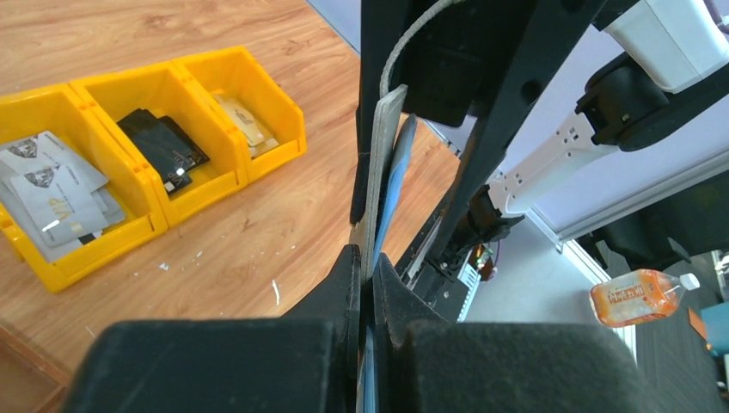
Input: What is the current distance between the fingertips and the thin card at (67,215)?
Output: 0.393 meters away.
